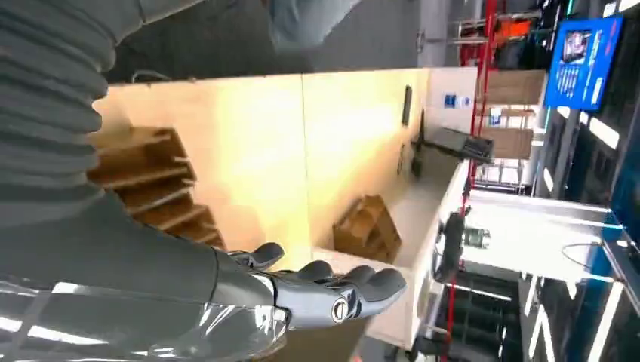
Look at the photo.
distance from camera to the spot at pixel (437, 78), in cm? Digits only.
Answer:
129.7
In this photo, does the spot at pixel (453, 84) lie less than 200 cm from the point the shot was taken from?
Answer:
yes
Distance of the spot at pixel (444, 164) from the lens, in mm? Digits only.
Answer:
1314
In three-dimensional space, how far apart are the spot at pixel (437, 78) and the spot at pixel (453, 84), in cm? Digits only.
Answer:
7.0
